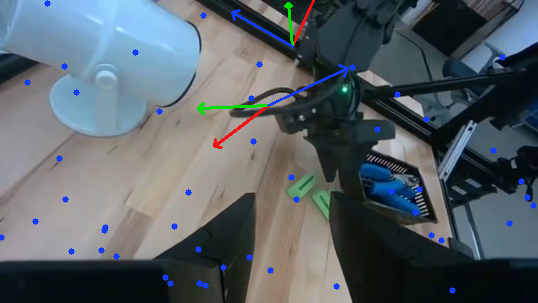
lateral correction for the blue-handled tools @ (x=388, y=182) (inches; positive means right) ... 7
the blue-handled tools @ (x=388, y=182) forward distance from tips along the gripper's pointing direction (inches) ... 12
